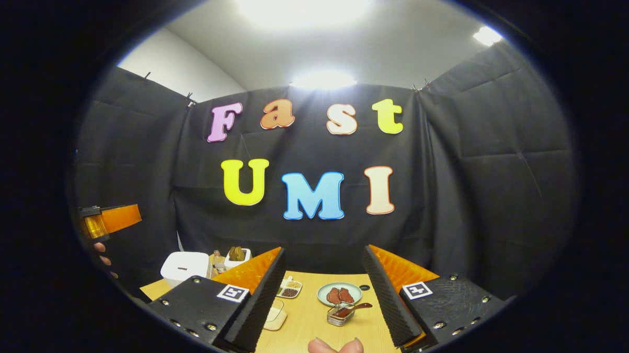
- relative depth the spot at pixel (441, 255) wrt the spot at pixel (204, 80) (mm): -1131
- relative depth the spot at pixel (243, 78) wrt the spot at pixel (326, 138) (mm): 1426
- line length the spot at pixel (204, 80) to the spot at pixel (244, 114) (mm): 1860
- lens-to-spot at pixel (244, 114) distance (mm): 987
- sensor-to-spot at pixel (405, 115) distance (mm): 931
